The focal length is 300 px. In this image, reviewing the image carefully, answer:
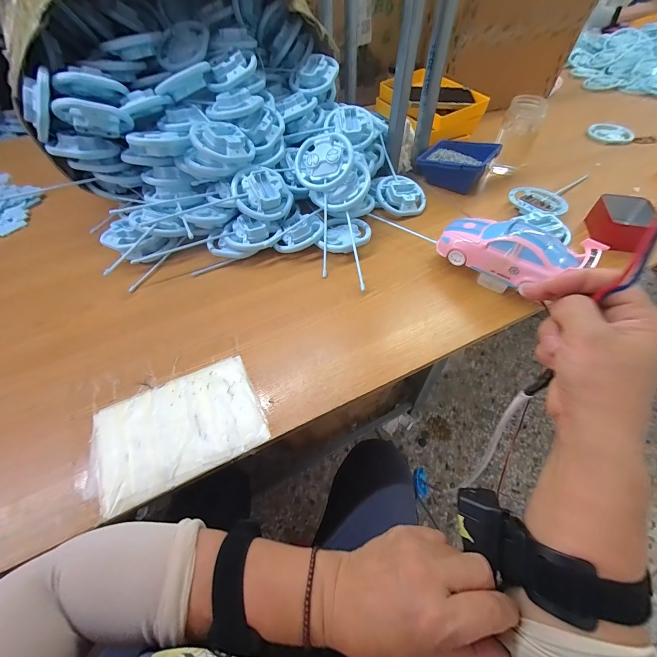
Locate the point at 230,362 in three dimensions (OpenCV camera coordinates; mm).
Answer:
(-142, 49, 439)

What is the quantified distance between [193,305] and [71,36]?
0.57m

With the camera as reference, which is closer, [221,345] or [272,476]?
[221,345]

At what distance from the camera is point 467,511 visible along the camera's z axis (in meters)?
0.23

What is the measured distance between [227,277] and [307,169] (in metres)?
0.24

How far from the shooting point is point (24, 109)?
484 millimetres

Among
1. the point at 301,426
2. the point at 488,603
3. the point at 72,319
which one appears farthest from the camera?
the point at 72,319

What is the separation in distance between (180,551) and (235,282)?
40.7cm

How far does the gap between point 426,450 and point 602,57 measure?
1559 mm

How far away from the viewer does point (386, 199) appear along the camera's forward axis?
0.63 metres

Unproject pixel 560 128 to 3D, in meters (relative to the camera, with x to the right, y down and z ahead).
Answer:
(0.631, -0.543, 0.828)

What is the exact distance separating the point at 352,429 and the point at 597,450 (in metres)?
1.01

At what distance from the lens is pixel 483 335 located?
0.44 meters

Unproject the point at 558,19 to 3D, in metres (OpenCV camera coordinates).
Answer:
(0.583, -0.784, 0.773)

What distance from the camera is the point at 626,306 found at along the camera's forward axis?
202 millimetres

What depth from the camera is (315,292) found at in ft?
1.69

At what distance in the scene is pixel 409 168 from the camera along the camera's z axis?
2.315ft

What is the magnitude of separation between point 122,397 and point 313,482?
803 mm

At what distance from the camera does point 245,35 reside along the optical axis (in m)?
0.58

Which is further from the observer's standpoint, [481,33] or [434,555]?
[481,33]

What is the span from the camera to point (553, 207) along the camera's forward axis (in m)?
0.58

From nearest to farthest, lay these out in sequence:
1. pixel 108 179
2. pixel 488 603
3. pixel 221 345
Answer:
pixel 488 603 → pixel 221 345 → pixel 108 179

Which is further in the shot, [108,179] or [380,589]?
[108,179]
